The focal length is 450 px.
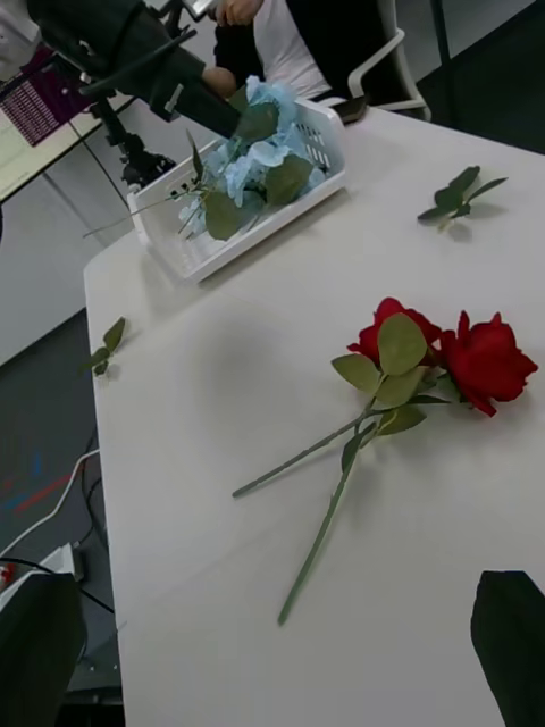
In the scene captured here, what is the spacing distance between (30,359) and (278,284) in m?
2.46

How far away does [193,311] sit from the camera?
73.9cm

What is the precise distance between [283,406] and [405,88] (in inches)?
53.76

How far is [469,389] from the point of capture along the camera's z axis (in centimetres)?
38.4

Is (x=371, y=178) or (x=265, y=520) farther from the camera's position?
(x=371, y=178)

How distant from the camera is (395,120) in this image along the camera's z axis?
83.8 centimetres

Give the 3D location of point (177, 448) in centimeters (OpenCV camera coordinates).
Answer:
(-11.2, 10.4, 56.1)

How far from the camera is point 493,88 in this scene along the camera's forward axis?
220.5cm

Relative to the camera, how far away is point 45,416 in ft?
7.24

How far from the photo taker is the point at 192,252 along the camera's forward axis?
2.809 ft

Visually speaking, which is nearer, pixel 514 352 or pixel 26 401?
pixel 514 352

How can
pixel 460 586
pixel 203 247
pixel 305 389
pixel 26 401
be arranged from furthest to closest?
pixel 26 401
pixel 203 247
pixel 305 389
pixel 460 586

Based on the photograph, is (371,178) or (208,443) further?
(371,178)

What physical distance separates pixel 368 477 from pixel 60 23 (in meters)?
0.52

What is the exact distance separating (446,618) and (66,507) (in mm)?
1716

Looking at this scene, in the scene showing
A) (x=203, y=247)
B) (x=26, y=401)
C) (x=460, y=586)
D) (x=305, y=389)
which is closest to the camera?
(x=460, y=586)

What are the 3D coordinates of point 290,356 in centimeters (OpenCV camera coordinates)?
(3.0, -1.1, 57.1)

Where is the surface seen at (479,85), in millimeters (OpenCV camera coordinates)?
(1098, -1442, 2275)

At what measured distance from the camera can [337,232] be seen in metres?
0.69

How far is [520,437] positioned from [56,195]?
2429 millimetres

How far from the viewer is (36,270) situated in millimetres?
2454

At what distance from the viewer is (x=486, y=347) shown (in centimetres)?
36.9

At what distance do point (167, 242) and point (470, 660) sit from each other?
800 mm
